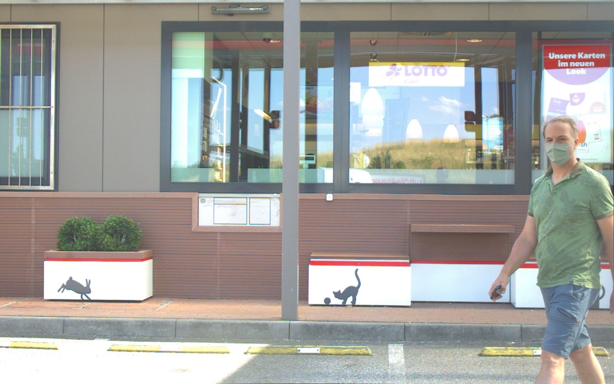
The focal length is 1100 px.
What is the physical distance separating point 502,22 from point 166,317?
4.48 m

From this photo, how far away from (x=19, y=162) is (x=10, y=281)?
4.09ft

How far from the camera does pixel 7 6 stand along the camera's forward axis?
1155cm

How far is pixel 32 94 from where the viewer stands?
11.5m

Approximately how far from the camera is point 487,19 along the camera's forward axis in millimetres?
11155

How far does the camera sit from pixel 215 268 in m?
11.3

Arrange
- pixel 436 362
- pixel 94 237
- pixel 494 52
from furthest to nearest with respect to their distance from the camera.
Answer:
1. pixel 494 52
2. pixel 94 237
3. pixel 436 362

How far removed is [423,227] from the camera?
1078 centimetres

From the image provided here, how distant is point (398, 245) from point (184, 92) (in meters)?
2.76

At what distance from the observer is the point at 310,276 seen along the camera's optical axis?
1127 centimetres

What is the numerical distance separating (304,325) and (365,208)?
2.00m

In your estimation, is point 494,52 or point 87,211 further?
point 494,52

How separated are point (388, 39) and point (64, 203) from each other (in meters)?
4.36

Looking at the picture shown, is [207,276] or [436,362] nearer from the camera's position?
[436,362]

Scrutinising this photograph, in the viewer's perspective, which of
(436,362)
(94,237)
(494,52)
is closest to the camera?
(436,362)

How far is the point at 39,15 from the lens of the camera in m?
11.5

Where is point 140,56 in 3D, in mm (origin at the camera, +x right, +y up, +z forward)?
(-1711, 1366, 11413)

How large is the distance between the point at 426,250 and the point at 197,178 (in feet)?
8.17

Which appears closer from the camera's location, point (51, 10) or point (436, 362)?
point (436, 362)

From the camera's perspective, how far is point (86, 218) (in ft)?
37.5

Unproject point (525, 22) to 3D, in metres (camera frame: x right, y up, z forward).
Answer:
(2.24, 1.67, 11.12)

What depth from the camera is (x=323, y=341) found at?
9.25m

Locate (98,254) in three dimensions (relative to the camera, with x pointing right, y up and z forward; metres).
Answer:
(-2.06, -0.66, 10.92)
